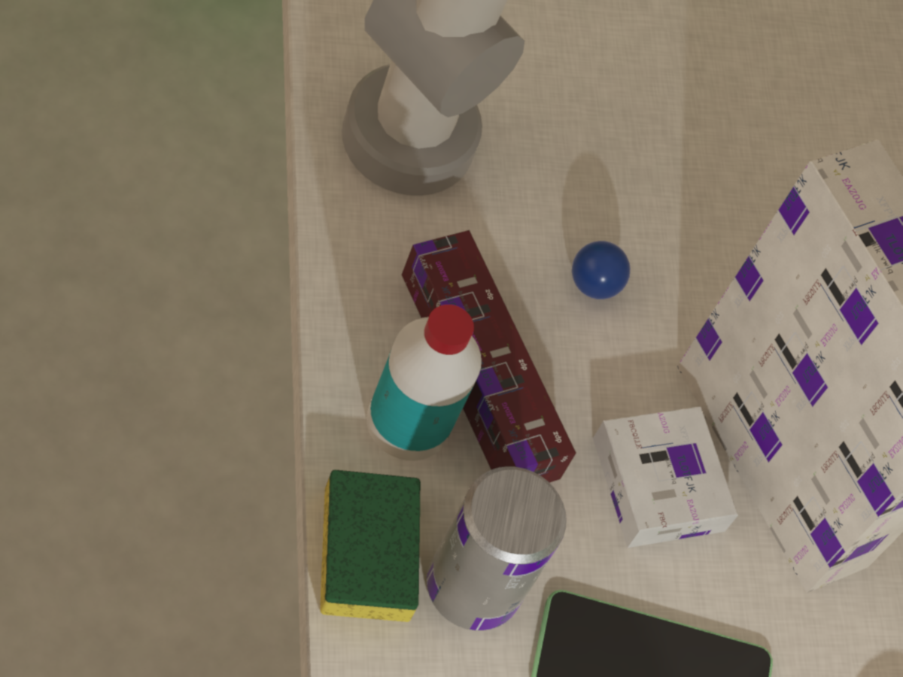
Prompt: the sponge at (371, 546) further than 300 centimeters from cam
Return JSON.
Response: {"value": false}

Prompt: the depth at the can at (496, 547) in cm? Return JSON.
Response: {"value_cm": 129}

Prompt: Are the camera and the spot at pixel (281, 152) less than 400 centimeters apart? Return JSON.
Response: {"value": true}

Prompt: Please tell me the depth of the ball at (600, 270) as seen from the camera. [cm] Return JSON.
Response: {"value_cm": 151}

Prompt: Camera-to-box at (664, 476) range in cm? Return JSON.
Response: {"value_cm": 144}

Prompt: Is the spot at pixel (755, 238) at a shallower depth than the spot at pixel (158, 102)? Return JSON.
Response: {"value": true}

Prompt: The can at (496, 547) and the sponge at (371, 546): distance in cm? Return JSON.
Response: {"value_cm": 12}

